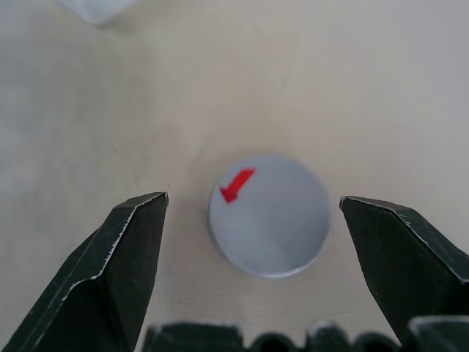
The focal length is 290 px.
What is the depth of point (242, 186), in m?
0.120
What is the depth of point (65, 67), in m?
0.142
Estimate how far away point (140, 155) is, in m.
0.129
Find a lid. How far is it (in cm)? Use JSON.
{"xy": [270, 215], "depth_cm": 11.6}
